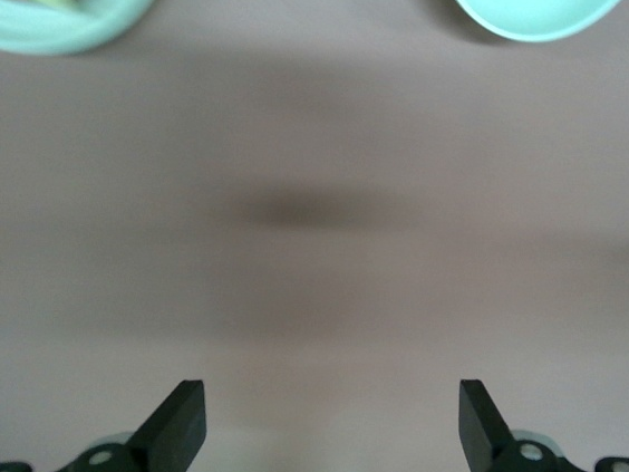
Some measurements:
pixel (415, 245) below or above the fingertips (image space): above
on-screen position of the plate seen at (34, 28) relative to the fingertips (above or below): above
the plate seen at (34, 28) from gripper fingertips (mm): 300
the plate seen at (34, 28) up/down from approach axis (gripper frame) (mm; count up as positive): 180
